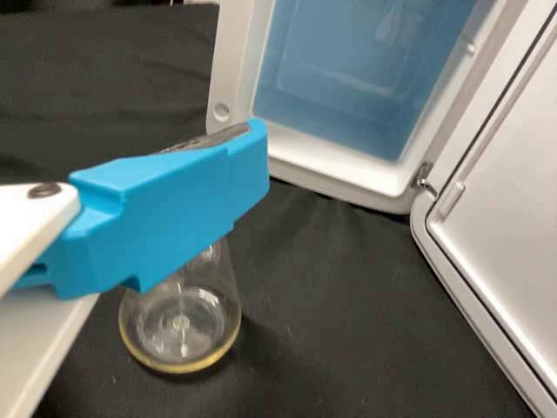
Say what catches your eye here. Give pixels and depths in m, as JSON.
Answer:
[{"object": "flask", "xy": [178, 325], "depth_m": 0.265}]

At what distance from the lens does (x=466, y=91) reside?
13.96 inches

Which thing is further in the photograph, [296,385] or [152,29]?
[152,29]

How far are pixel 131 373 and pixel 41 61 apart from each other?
509 millimetres

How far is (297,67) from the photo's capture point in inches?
18.37

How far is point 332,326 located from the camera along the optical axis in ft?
1.011

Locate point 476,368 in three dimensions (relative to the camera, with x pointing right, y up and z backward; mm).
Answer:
(162, -128, -308)

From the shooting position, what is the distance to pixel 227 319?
10.81 inches

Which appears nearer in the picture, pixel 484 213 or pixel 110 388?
pixel 110 388

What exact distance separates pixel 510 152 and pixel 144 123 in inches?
15.93

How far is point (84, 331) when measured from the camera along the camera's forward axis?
0.261 meters

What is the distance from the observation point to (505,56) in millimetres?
320

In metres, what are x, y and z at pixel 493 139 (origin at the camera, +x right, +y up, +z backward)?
(0.189, 0.061, -0.331)

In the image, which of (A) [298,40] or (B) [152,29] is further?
(B) [152,29]

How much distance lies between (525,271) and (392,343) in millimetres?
117

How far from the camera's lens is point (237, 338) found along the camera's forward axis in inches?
11.04

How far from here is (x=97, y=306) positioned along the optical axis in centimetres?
27.8

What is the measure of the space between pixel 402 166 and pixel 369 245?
12.2 centimetres
